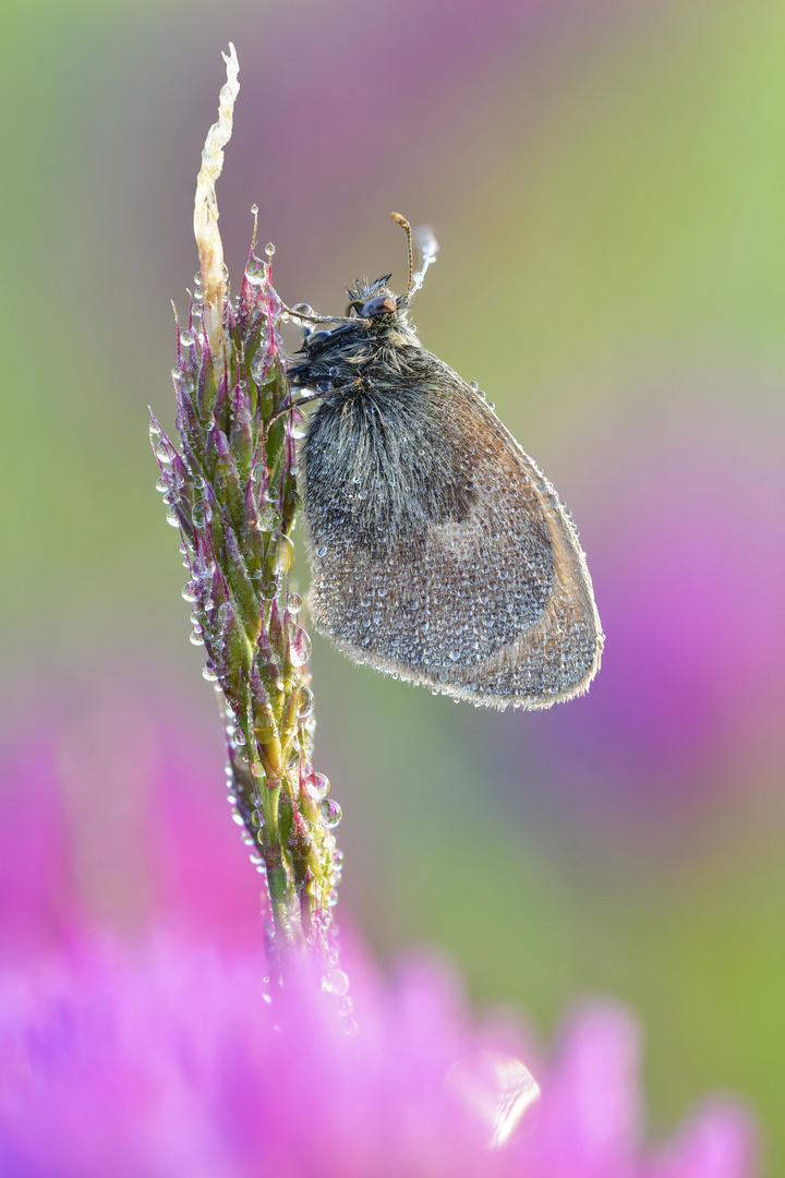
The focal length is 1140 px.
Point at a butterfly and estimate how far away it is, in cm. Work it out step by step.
Position in the image: (434, 517)
Opposite edges: (304, 305), (527, 705)
Size in the image = sqrt((527 - 304)**2 + (705 - 305)**2) = 458 px
Real size ~ 2.0 cm
Distance = focal length * real size / size in the image = 1140 * 2.0 / 458 = 5.0 cm
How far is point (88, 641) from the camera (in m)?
0.073
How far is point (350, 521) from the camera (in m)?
0.049
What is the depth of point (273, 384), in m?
0.037
